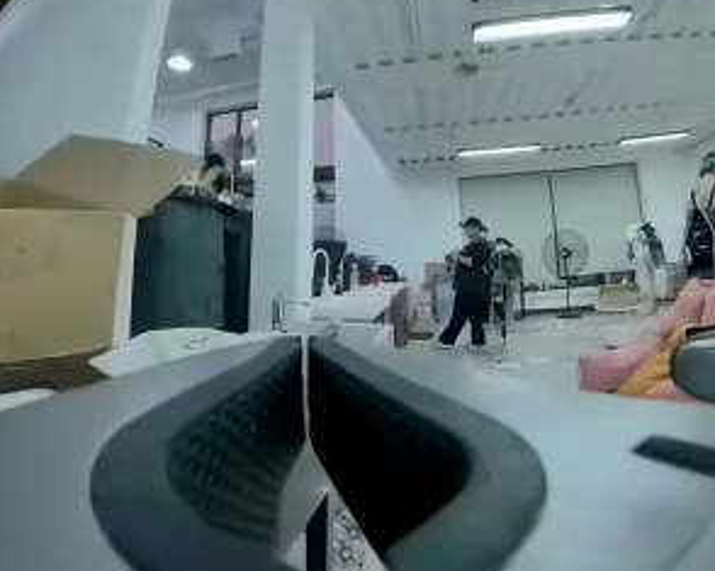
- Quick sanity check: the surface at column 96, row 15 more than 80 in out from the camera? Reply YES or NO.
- NO
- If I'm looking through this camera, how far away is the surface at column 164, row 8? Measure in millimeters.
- 901 mm
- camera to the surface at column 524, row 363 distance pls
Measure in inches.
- 141.6 in
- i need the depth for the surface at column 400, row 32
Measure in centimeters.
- 253.0 cm
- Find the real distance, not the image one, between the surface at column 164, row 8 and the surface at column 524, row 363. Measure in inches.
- 153.8 in
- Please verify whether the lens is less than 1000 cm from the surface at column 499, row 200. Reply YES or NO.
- YES
